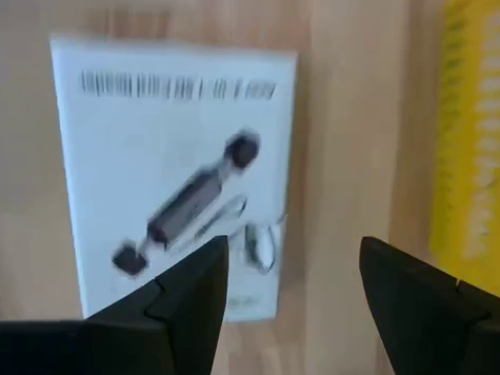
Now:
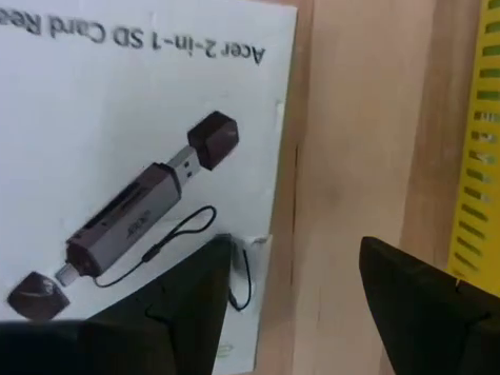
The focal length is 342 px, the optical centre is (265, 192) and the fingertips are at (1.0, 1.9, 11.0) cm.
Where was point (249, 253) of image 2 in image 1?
[273, 229]
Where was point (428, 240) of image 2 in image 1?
[415, 215]
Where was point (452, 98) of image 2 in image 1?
[426, 92]
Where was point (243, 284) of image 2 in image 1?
[269, 252]
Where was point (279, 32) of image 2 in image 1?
[284, 72]
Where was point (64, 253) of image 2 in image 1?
[146, 230]
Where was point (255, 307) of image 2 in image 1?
[276, 270]
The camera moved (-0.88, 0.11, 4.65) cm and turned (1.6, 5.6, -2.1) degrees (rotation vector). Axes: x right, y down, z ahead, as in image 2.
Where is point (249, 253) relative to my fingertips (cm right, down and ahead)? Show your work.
Same point in image 1: (273, 229)
Lens distortion: small
With the camera's turn undone = (273, 229) rotated by (-1.6, -5.6, 2.1) degrees = (238, 238)
Parallax in y = 238 - 253 = -15 px
Pixels from centre = 238 - 192 = 46 px
Depth = (focal length × move down - pixels from centre × move ahead) / parallax = (342 × 0.11 - 46 × 4.65) / (-15) = (37.62 - 213.9) / (-15) = -176.28 / (-15) = 11.8 cm
Right of the camera = (x - centre x) × depth / focal length = (249 - 265) × 11.8 / 342 = -0.6 cm
Down from the camera = (y - centre y) × depth / focal length = (253 - 192) × 11.8 / 342 = 2.1 cm
From the fingertips = (right, down, depth) - fingertips = (-0.6, 2.1, 11.8) - (1.0, 1.9, 11.0) = (-1.6, 0.2, 0.8) cm
If I closed now, would that point be between the fingertips? maybe
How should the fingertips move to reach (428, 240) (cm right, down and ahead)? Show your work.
Same point in image 1: (415, 215)
Lens distortion: small
With the camera's turn undone = (415, 215) rotated by (-1.6, -5.6, 2.1) degrees = (376, 228)
Parallax in x = 376 - 428 = -52 px
Pixels from centre = 376 - 265 = 111 px
Depth = (focal length × move right - pixels from centre × move ahead) / parallax = (342 × (-0.88) - 111 × 4.65) / (-52) = (-300.96 - 516.15) / (-52) = -817.11 / (-52) = 15.7 cm
Right of the camera = (x - centre x) × depth / focal length = (428 - 265) × 15.7 / 342 = 7.5 cm
Down from the camera = (y - centre y) × depth / focal length = (240 - 192) × 15.7 / 342 = 2.2 cm
From the fingertips = (right, down, depth) - fingertips = (7.5, 2.2, 15.7) - (1.0, 1.9, 11.0) = (6.5, 0.3, 4.7) cm
If I closed now, would that point be between the fingertips? no
